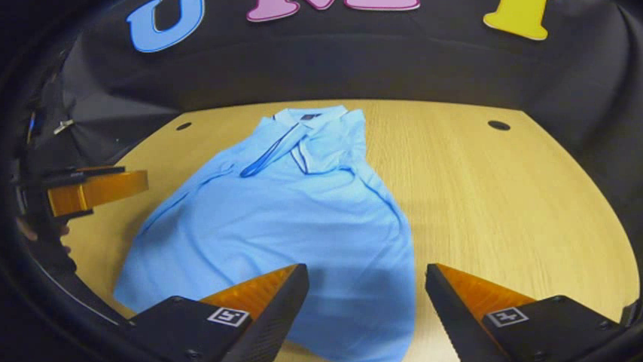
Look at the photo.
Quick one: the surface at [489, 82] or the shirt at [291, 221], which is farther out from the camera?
the surface at [489, 82]
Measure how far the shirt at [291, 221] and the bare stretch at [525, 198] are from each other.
about 35.4 cm
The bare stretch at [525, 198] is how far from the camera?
about 24.1 cm
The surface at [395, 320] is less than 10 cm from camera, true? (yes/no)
no
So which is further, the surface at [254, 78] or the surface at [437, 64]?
the surface at [254, 78]
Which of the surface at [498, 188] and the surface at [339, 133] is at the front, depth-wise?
the surface at [498, 188]
